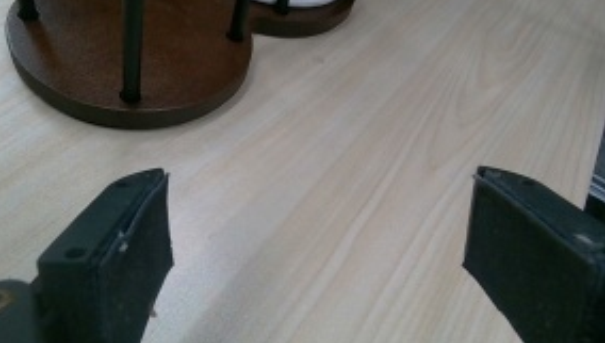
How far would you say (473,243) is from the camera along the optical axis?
10.1 centimetres

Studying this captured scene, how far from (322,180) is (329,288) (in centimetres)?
4.9

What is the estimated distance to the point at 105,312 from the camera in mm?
66

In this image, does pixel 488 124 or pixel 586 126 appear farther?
pixel 586 126

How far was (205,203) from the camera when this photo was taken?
0.578ft

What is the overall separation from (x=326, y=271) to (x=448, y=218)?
66mm

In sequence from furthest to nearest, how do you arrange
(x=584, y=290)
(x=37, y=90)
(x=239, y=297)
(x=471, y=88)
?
(x=471, y=88), (x=37, y=90), (x=239, y=297), (x=584, y=290)

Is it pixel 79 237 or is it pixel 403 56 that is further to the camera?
pixel 403 56

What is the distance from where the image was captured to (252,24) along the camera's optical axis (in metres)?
0.241

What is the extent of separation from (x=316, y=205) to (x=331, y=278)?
3.2 centimetres

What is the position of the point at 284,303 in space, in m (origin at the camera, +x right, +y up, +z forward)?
(-0.007, -0.046, 0.162)

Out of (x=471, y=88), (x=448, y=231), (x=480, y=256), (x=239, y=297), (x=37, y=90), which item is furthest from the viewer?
(x=471, y=88)

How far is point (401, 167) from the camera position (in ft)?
0.713

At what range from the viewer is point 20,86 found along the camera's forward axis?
0.183 metres

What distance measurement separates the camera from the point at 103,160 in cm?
17.4

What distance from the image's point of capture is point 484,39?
311 mm

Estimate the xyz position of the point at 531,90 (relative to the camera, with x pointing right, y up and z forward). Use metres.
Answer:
(0.139, 0.049, 0.289)

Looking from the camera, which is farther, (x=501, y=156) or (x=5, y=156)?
(x=501, y=156)

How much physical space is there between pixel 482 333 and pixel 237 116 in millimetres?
133

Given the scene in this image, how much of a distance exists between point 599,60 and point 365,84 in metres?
0.202

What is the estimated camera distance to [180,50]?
0.206 m

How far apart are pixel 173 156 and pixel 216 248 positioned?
4.4 cm

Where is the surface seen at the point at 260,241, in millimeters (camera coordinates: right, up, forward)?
(-16, -26, 174)
